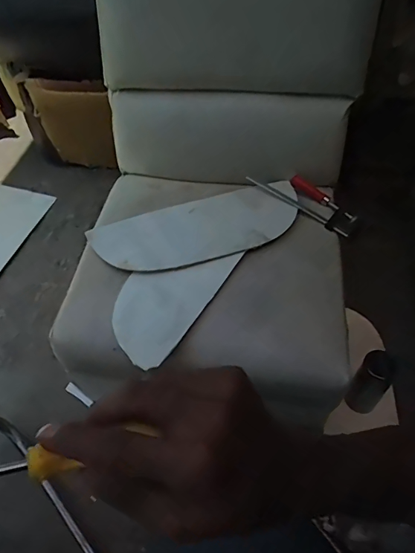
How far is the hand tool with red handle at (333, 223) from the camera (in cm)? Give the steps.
Opposite edges: (246, 176), (348, 237)
Physical size ≈ 25.0 cm
Apparent size = sqrt((348 - 246)^2 + (237 - 176)^2) = 119 px
Focal length ≈ 420 px
Distance = focal length * physical size / apparent size = 420 * 25.0 / 119 = 88.2 cm
